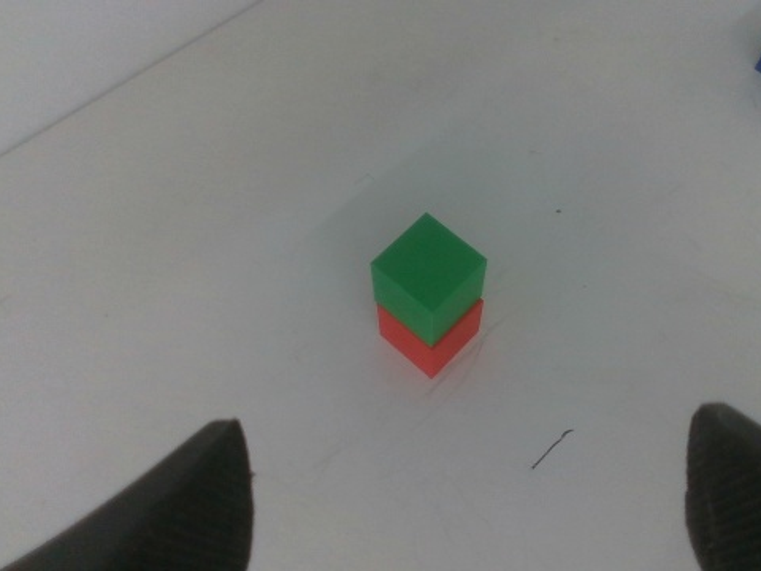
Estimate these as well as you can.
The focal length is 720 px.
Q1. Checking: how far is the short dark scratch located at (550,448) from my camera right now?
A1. approx. 47.9 cm

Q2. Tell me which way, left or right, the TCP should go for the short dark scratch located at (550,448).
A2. right

